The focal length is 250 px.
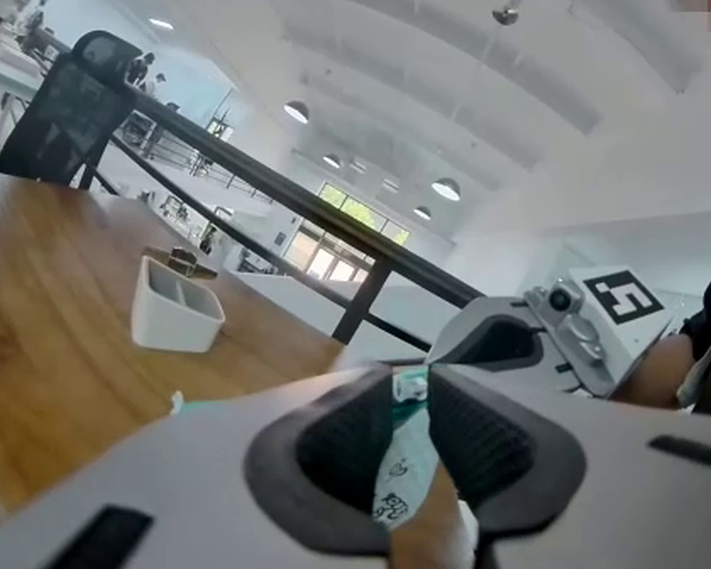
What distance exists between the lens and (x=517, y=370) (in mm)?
142

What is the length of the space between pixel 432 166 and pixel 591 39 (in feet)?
13.39

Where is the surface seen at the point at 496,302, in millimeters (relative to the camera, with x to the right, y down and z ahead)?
(113, 17, 187)

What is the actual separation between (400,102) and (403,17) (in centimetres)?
180.4

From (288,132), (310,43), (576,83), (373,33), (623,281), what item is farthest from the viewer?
(288,132)

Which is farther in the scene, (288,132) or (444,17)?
(288,132)

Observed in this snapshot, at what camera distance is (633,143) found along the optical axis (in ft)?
5.34

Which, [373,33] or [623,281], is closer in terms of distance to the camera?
[623,281]

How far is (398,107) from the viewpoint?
4.01 m

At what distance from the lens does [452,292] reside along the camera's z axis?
0.71 metres

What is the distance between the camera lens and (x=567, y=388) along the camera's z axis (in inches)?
5.07

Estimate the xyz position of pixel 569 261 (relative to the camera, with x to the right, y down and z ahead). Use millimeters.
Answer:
(3149, -236, 2960)

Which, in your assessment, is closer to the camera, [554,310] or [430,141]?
[554,310]

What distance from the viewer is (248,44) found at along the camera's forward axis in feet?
10.37

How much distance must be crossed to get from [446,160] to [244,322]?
5.46 metres

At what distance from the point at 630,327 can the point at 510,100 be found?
156.67 inches

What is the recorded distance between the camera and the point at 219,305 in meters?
0.39

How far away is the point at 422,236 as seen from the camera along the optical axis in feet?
20.18

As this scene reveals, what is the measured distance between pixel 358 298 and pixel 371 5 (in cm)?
375.8

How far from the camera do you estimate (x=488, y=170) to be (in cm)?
425.9

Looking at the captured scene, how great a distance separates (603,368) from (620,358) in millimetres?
17

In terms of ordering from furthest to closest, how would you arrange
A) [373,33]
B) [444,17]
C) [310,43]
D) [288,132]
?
[288,132] > [310,43] > [373,33] > [444,17]

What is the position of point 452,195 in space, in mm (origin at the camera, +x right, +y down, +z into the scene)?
(1556, -1428, 3726)
